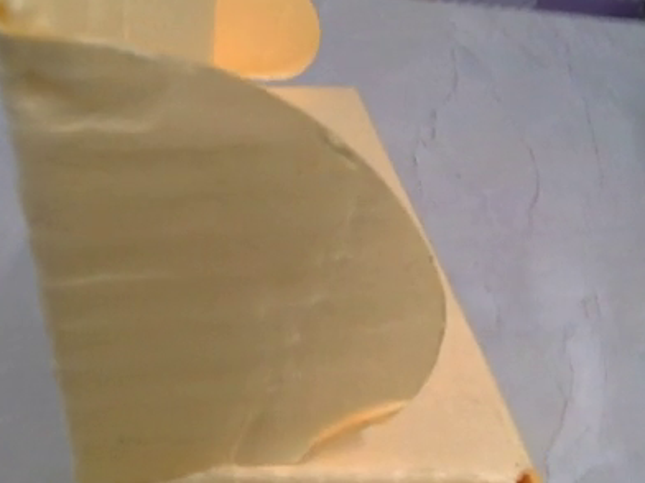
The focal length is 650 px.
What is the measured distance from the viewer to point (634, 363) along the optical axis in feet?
0.89

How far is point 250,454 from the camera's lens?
0.06 m

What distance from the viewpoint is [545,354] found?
0.27m

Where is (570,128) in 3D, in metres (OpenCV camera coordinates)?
(0.150, -0.068, 0.399)

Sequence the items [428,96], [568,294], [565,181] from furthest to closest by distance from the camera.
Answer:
[428,96] > [565,181] > [568,294]

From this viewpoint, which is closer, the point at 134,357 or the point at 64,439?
the point at 134,357

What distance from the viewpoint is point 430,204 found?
1.119ft

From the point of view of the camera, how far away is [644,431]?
0.25m

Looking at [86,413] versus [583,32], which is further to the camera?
[583,32]

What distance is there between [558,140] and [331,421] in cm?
36.8

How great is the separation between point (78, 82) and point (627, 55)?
0.50m

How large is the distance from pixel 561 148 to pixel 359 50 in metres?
0.16

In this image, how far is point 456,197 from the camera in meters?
0.35

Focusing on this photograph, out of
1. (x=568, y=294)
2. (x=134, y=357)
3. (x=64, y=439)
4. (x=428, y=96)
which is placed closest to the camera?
(x=134, y=357)

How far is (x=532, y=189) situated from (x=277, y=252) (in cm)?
32.4

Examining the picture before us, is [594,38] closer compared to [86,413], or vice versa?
[86,413]

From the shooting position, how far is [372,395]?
2.28 inches

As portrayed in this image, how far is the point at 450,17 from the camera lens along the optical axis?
50.0 centimetres

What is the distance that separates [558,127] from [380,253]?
37.6cm

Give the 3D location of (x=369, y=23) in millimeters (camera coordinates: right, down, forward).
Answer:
(34, -158, 486)

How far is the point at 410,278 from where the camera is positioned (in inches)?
2.23

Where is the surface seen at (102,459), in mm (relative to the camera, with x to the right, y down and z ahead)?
(-19, 19, 54)
